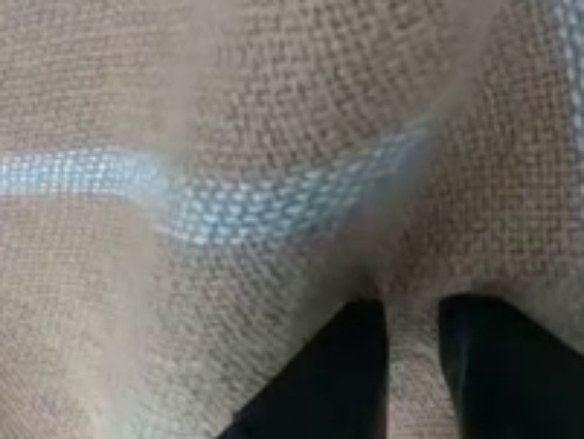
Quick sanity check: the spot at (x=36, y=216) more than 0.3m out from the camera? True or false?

False

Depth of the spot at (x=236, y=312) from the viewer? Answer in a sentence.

From the viewpoint of this photo, the spot at (x=236, y=312) is 0.104m away.

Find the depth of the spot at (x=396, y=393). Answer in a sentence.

The spot at (x=396, y=393) sits 0.112m from the camera.

